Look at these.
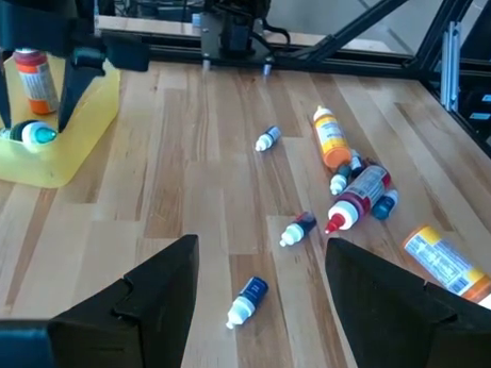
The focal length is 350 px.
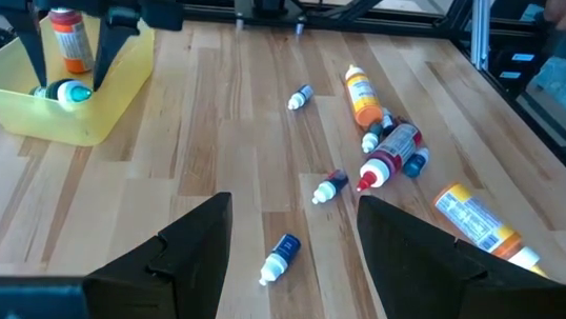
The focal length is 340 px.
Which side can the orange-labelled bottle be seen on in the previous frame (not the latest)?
Left
